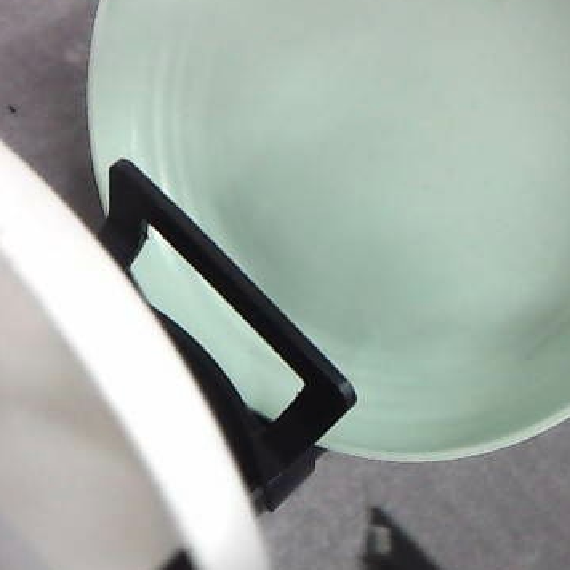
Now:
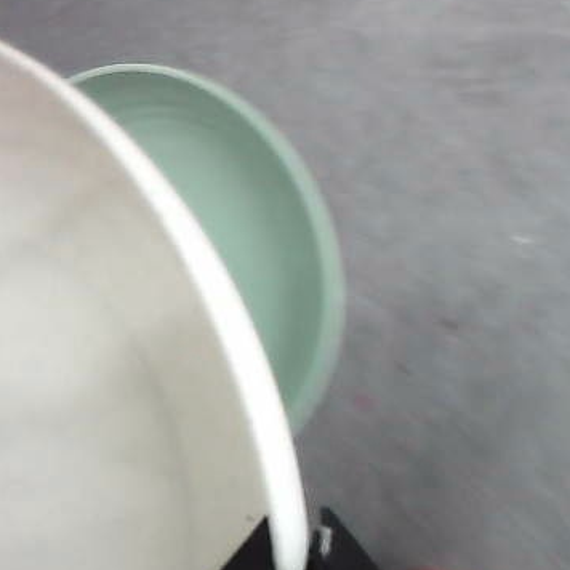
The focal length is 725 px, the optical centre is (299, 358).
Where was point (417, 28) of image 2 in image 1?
out of view
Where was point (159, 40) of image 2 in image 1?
out of view
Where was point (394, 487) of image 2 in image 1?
out of view
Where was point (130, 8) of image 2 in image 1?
out of view
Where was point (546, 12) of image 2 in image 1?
out of view
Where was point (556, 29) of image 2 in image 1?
out of view
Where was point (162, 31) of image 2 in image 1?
out of view
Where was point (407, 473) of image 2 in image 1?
out of view
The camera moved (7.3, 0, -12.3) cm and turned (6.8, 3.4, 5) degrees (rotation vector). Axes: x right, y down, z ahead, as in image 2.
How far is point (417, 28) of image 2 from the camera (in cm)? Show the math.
Match in image 1: out of view, so can't triangulate
Estimated depth ≈ 63.3 cm
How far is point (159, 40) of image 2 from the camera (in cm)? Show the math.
Match in image 1: out of view, so can't triangulate
Estimated depth ≈ 55.7 cm
